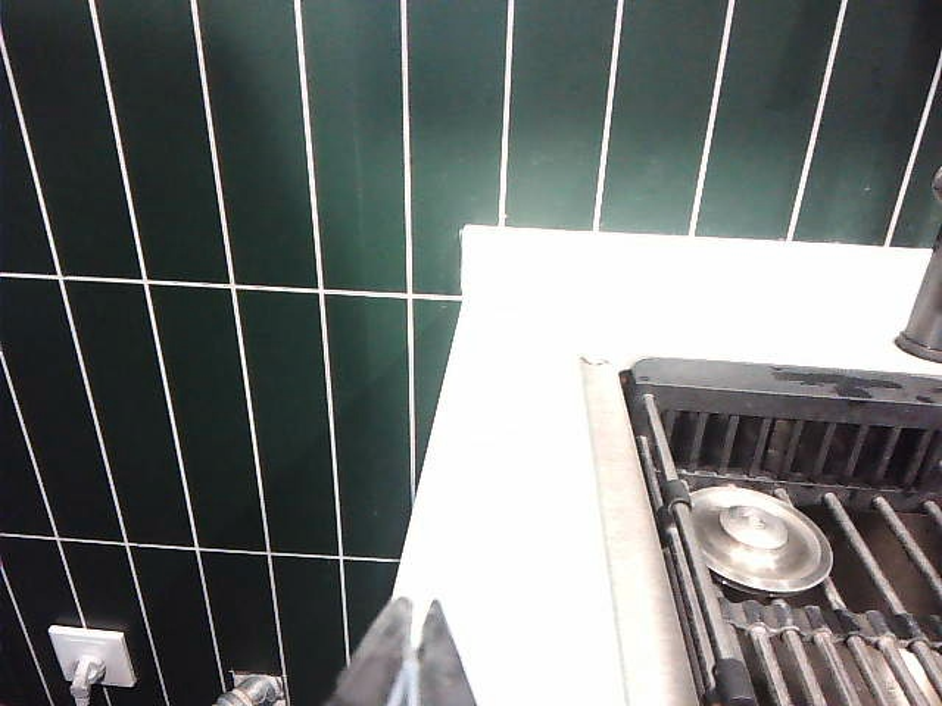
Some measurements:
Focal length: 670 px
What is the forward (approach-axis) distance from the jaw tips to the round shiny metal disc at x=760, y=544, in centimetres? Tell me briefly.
Close to 21 cm.

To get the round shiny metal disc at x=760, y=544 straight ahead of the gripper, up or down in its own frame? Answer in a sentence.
You'd move down.

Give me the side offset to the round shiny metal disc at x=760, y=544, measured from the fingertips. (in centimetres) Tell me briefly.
Best guess: 16 cm right.

